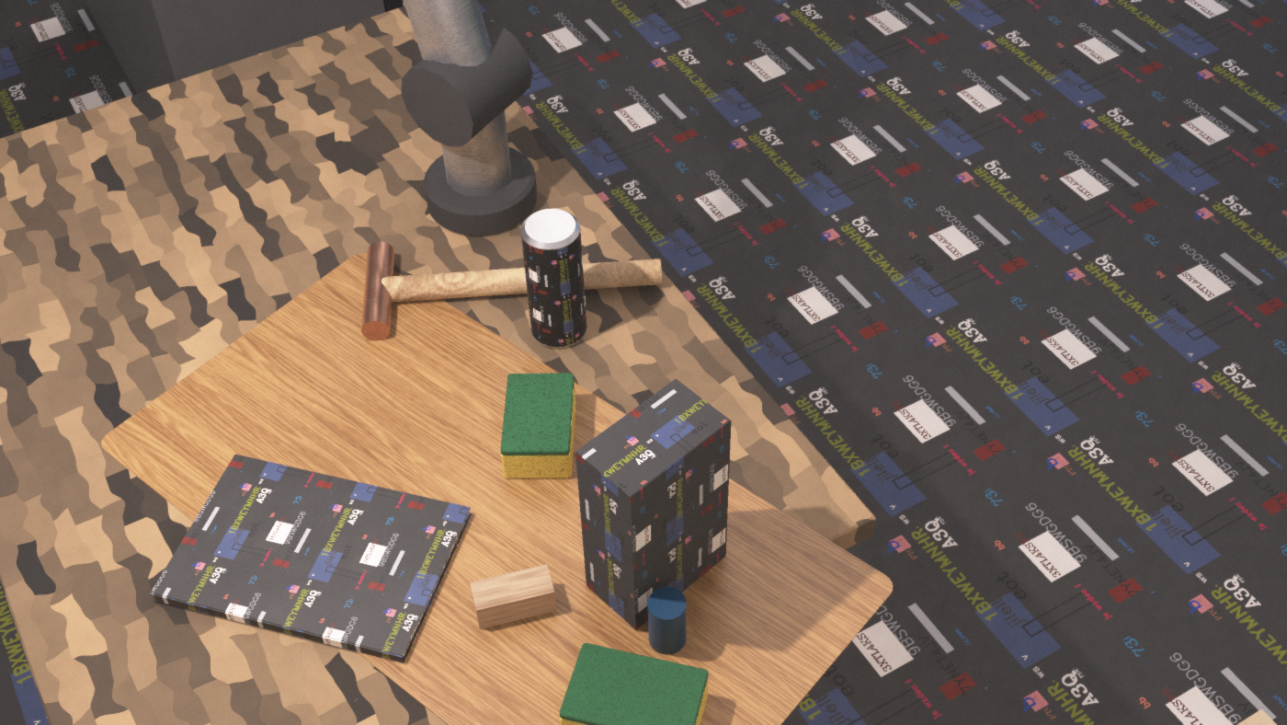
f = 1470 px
Operator: Estimate depth: the cylinder at x=666, y=620.
1. 1.1 metres 2. 2.0 metres
Robot: 1
Operator: depth of the book at x=314, y=557
1. 0.8 metres 2. 1.2 metres
Robot: 2
Operator: distance camera the box at x=654, y=500
1. 1.1 metres 2. 2.0 metres 3. 0.6 metres
Robot: 1
Operator: the spot at pixel x=270, y=65 vs the sponge at x=539, y=426, which is further away
1. the sponge at x=539, y=426 2. the spot at pixel x=270, y=65
Robot: 2
Operator: Who's farther from the camera here, the spot at pixel x=565, y=247 or the spot at pixel x=8, y=123?
1. the spot at pixel x=8, y=123 2. the spot at pixel x=565, y=247
Robot: 1
Operator: Where along the depth axis is the spot at pixel x=656, y=248, counting from the camera?
1. 4.9 metres 2. 2.4 metres 3. 10.3 metres 4. 1.1 metres
Robot: 2
Operator: Between the cylinder at x=666, y=620 and the spot at pixel x=270, y=65, how far is it?
1. 0.9 metres 2. 3.1 metres 3. 1.7 metres
Robot: 1
Operator: Tell me the distance from the camera to the spot at pixel x=575, y=205.
1. 2.9 metres 2. 1.5 metres 3. 10.5 metres 4. 5.5 metres
Robot: 2
